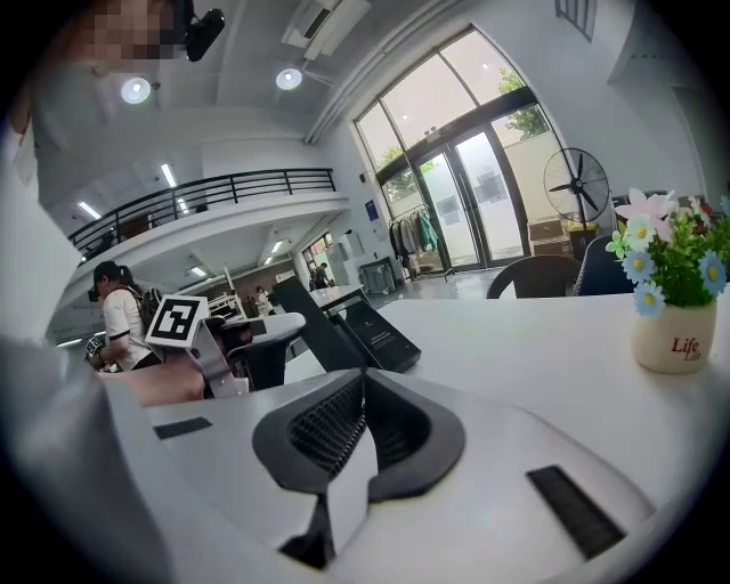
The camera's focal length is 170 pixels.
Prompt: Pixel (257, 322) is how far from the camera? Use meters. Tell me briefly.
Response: The distance from the camera to pixel (257, 322) is 0.188 m.

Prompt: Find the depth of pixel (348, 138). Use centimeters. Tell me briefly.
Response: Pixel (348, 138) lies at roughly 360.2 cm from the camera.

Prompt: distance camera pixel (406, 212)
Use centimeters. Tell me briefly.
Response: The depth of pixel (406, 212) is 352.9 cm.

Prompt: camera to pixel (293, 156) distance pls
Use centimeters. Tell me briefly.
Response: In camera coordinates, pixel (293, 156) has a depth of 391.7 cm.

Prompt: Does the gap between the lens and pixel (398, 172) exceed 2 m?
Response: yes

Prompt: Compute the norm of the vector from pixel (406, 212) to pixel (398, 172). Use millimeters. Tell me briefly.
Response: Going straight from pixel (406, 212) to pixel (398, 172) covers 905 mm.

